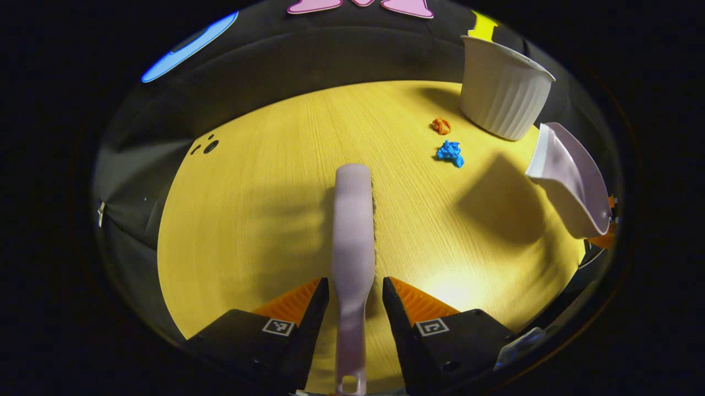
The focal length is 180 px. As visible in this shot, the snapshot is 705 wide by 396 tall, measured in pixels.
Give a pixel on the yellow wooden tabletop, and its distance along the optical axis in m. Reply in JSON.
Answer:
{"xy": [264, 220], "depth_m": 0.207}

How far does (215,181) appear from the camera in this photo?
0.261m

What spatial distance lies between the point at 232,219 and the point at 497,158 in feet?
1.478

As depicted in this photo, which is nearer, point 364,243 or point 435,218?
point 364,243

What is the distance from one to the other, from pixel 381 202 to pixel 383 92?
0.349m

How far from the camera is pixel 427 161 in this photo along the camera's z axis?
0.232 m

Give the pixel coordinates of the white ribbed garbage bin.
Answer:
(504,88)

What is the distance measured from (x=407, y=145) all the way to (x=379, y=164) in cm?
6.5

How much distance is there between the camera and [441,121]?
0.843 feet

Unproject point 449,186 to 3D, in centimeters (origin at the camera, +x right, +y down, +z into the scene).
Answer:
(12.9, -2.3, 20.8)

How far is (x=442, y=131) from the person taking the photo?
25.6cm

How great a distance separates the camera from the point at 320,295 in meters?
0.108

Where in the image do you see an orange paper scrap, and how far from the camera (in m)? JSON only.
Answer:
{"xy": [441, 126], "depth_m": 0.254}

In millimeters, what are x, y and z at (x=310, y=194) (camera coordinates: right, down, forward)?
(-53, -9, 220)

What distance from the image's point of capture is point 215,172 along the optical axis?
0.275 meters

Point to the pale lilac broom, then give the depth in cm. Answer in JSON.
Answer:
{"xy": [352, 231], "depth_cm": 13.7}

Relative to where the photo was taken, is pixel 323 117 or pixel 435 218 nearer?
pixel 435 218

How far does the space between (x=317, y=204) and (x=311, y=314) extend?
0.149 m

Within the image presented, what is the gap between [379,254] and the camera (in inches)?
6.81

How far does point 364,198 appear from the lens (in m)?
0.151

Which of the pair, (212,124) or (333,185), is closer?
(333,185)
